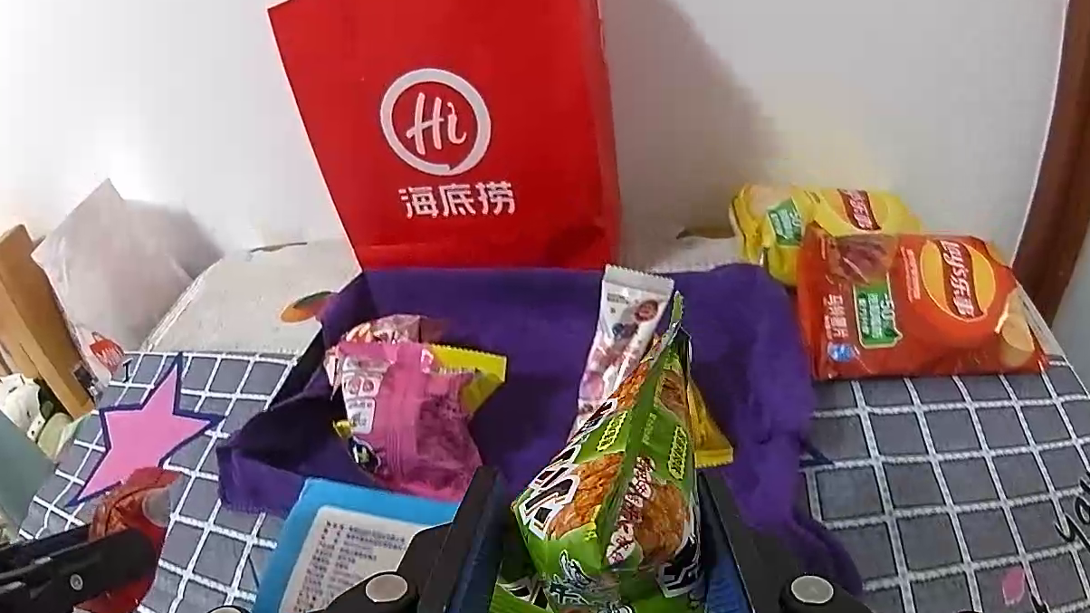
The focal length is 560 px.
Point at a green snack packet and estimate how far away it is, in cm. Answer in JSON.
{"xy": [606, 519], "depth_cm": 8.5}
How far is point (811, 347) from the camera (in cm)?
33.7
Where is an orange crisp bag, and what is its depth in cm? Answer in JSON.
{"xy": [883, 302], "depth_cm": 33.1}
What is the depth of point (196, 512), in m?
0.300
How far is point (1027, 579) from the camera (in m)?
0.218
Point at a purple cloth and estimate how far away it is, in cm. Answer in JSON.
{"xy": [530, 315], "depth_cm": 41.1}
